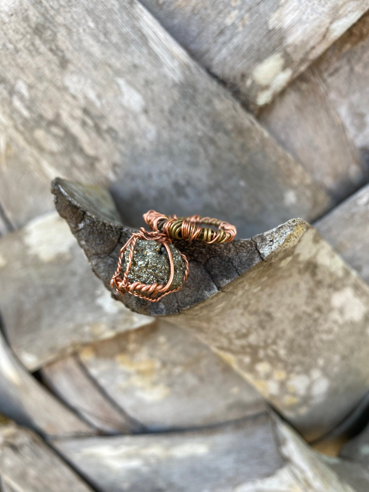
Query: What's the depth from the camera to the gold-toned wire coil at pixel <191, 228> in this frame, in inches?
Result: 3.5 inches.
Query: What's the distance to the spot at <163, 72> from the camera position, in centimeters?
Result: 10.5 centimeters.
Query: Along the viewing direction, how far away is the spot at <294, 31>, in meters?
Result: 0.100 meters.
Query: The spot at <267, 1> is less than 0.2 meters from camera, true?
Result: Yes.
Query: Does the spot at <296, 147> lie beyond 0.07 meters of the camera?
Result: Yes.
